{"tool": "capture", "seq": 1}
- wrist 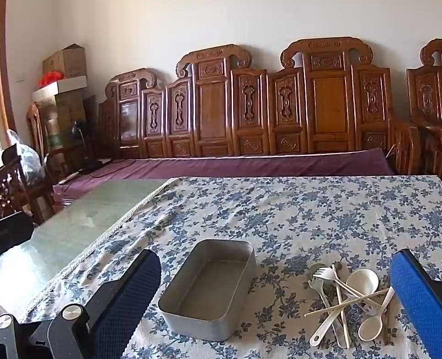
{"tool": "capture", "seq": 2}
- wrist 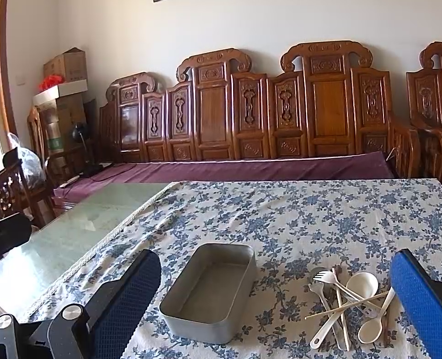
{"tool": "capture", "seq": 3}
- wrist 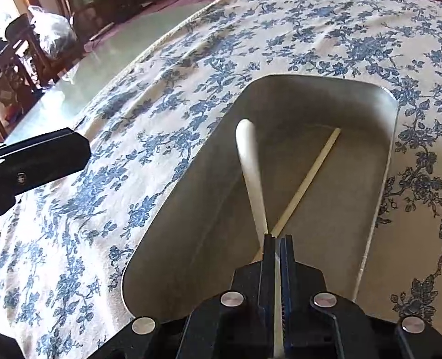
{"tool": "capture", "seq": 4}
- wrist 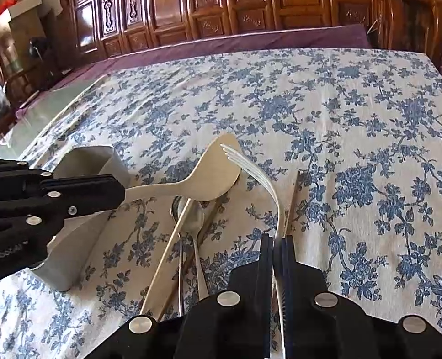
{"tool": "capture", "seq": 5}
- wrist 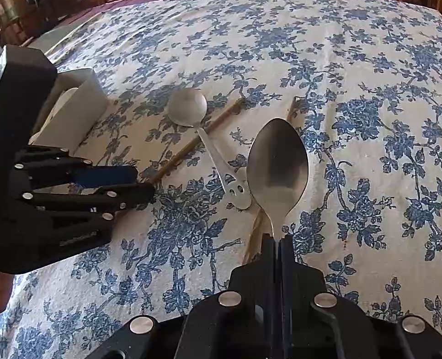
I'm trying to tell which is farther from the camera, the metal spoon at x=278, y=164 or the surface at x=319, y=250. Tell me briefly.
The more distant is the surface at x=319, y=250.
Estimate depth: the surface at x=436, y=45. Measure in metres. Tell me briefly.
About 0.315 m from the camera.
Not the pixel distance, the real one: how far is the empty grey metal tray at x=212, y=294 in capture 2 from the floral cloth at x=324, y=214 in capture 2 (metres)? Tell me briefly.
Close to 0.374 m.
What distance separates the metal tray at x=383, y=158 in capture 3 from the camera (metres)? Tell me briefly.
Maybe 0.196 m.
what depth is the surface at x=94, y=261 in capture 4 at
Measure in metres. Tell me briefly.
It's 0.316 m away.
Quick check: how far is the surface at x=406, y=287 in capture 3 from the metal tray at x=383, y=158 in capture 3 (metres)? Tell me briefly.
I get 0.105 m.
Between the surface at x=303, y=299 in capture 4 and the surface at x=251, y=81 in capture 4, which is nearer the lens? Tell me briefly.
The surface at x=303, y=299 in capture 4 sits closer.
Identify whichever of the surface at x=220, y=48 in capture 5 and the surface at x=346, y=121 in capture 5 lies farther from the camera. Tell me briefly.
That would be the surface at x=220, y=48 in capture 5.
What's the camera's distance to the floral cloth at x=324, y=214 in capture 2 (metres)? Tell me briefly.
Around 0.705 m.
